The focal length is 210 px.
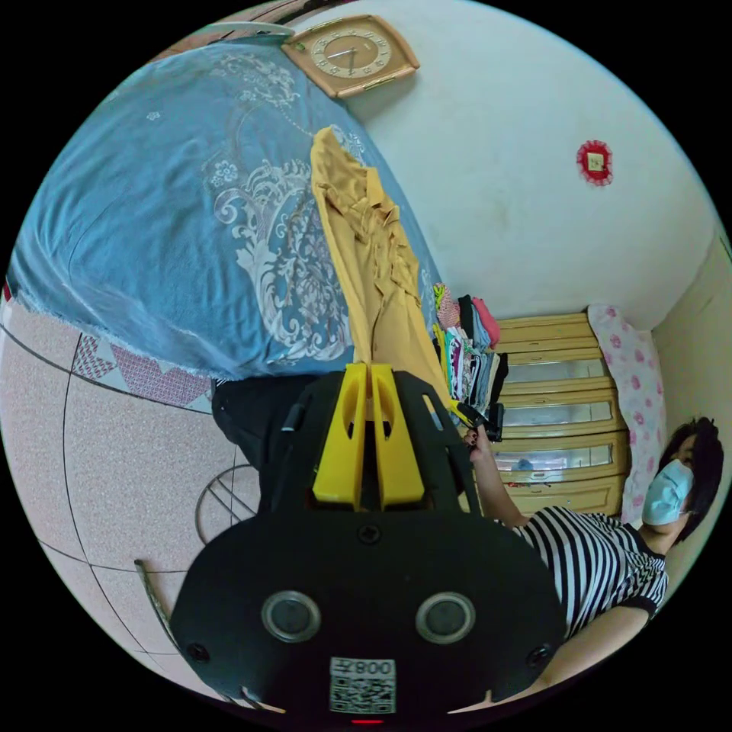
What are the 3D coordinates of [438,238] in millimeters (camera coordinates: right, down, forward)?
(439, -844, 1164)

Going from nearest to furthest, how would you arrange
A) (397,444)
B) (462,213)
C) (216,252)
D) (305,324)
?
(397,444)
(216,252)
(305,324)
(462,213)

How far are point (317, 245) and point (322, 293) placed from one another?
0.099 metres

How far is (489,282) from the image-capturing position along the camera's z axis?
1.479 metres

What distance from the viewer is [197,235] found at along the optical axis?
0.172m

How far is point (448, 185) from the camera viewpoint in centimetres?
80.6

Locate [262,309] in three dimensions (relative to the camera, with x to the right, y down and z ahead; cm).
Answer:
(-14.4, -8.4, 26.3)

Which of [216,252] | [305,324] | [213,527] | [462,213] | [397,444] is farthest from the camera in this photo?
[462,213]

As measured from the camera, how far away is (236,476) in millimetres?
706

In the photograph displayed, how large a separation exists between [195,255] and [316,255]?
0.231 meters

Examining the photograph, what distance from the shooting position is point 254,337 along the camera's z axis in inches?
10.56

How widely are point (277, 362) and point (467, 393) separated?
3.083ft

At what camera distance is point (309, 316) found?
1.121ft

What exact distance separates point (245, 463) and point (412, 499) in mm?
925

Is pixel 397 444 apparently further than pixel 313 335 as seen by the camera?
No

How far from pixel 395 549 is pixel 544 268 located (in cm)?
192.7

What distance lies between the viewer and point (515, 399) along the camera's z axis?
166.9cm

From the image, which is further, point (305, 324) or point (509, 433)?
point (509, 433)

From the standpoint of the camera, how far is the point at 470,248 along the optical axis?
3.918 feet

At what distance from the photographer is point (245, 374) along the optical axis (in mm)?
421

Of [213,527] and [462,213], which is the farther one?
[462,213]

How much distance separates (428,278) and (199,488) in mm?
1504

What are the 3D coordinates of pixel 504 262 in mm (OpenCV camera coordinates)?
(978, -784, 1243)
